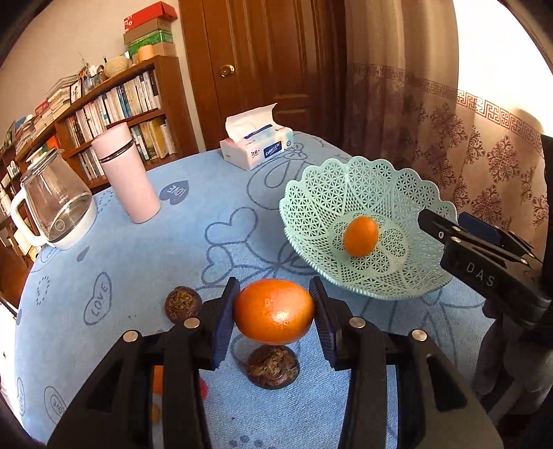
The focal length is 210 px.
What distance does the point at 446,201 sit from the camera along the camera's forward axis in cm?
20.1

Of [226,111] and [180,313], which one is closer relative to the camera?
[180,313]

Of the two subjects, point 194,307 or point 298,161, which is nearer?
point 194,307

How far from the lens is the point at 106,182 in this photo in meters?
0.965

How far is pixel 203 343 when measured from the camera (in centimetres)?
6.6

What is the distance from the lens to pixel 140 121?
0.782 metres

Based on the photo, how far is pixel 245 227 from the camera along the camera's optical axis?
277mm

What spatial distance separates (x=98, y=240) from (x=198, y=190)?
8.35 inches

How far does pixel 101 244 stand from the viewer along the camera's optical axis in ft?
0.905

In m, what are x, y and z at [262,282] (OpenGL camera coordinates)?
(-0.006, -0.027, -0.101)

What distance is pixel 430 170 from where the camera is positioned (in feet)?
2.273

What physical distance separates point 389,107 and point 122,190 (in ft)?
2.768

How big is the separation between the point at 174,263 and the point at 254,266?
0.105 metres

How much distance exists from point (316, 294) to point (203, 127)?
3.917ft

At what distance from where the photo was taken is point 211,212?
307 millimetres

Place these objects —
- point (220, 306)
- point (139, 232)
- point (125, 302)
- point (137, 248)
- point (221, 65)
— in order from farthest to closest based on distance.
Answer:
1. point (221, 65)
2. point (139, 232)
3. point (137, 248)
4. point (125, 302)
5. point (220, 306)

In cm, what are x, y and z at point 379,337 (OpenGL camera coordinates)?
(3.8, -4.0, -6.3)
